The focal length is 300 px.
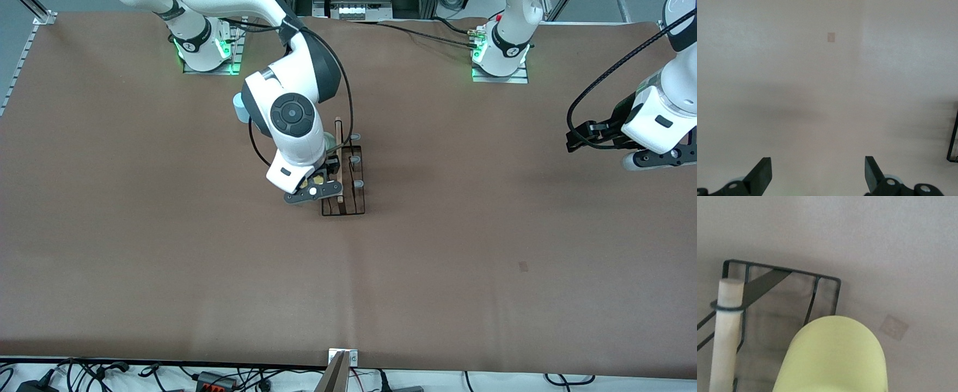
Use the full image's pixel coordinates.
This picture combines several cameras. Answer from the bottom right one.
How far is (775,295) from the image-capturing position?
35.5 cm

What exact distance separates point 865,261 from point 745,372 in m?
0.199

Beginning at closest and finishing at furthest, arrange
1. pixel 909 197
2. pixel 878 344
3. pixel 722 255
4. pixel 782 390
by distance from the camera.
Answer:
1. pixel 782 390
2. pixel 878 344
3. pixel 909 197
4. pixel 722 255

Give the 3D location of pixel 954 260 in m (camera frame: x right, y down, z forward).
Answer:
(0.145, -0.039, 0.333)

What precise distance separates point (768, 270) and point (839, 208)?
10.6cm

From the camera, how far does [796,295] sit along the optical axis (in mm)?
353

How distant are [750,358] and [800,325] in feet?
0.248

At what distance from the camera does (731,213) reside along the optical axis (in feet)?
1.117

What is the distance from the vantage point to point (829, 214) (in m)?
0.333

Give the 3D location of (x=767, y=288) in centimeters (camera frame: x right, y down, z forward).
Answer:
(-5.0, -0.4, 25.8)

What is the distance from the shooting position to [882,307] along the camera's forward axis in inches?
13.74

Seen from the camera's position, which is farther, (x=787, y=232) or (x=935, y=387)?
(x=935, y=387)

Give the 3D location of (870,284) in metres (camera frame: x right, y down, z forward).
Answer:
(0.050, -0.011, 0.345)

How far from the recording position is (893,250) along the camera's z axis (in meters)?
0.336

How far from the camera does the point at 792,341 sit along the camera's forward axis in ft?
0.642

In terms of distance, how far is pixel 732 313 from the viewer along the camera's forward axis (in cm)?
17.8

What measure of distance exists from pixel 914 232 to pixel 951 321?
114mm

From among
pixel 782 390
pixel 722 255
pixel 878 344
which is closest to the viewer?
pixel 782 390

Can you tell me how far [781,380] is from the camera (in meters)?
0.144

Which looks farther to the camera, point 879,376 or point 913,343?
point 913,343

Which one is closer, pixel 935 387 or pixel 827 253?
pixel 827 253

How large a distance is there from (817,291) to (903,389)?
0.531 ft

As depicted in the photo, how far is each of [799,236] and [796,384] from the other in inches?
9.21
